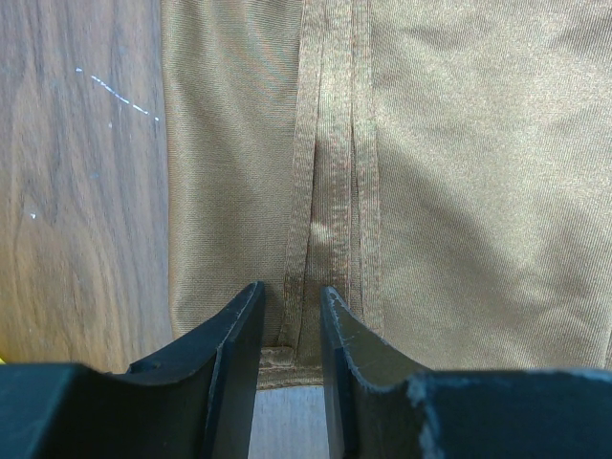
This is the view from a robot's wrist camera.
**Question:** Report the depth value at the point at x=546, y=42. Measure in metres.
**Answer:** I'd say 0.129 m.

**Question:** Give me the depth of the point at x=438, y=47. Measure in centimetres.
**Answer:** Somewhere near 13.3 cm.

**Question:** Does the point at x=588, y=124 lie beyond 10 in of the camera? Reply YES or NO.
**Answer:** NO

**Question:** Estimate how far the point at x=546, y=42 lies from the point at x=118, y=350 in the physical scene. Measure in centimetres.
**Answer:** About 21.3 cm.

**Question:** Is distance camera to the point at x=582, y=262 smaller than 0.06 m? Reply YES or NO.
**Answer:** NO

